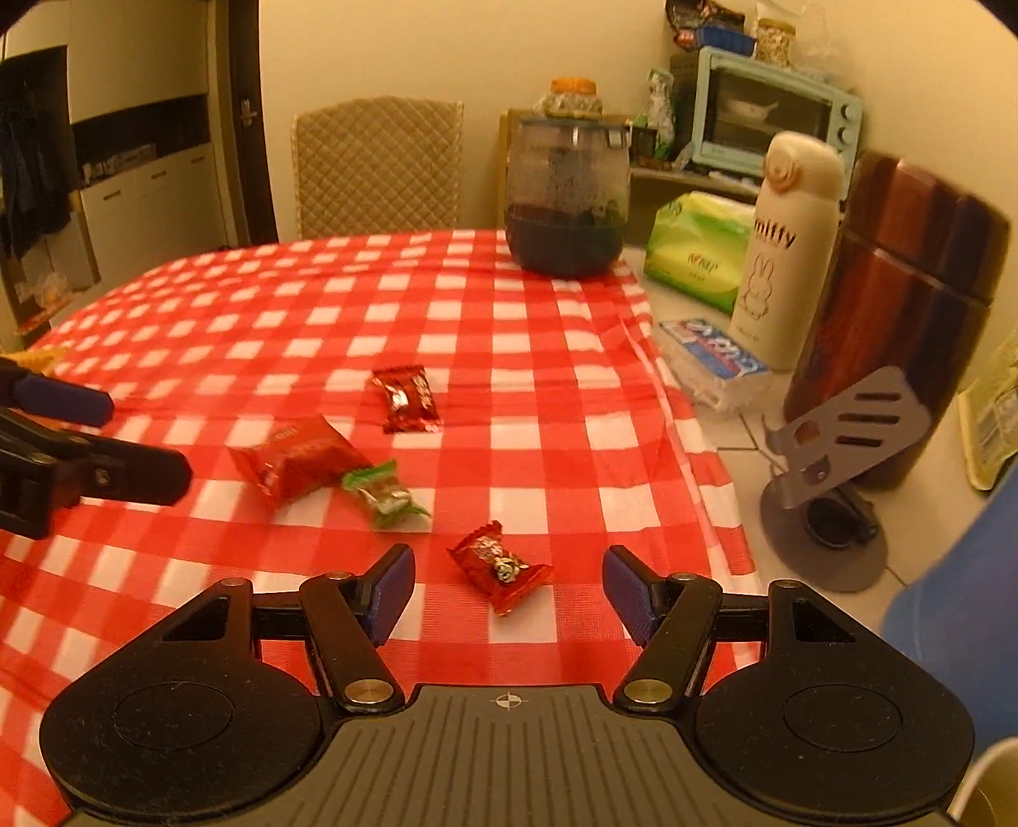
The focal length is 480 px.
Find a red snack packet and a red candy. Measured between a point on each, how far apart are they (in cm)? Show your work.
Red snack packet: pixel (489, 567), depth ≈ 18.8 cm
Red candy: pixel (305, 455), depth ≈ 22.3 cm
Gap in the image plane ≈ 10.3 cm
Depth gap = 22.3 - 18.8 = 3.5 cm
Distance = √(gap in the image plane² + depth gap²) = √(10.3² + 3.5²) = 10.9 cm
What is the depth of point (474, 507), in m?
0.232
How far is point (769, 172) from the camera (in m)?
0.264
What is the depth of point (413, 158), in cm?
98.7
